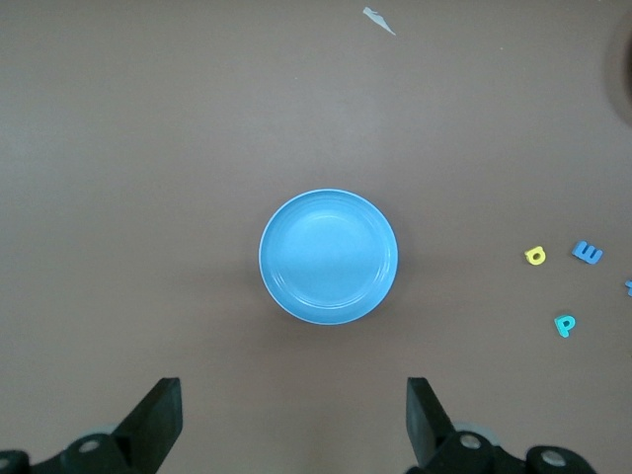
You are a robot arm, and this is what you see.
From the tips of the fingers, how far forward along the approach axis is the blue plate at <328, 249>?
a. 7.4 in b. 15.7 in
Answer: b
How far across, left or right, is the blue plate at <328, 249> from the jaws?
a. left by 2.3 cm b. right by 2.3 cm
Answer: b
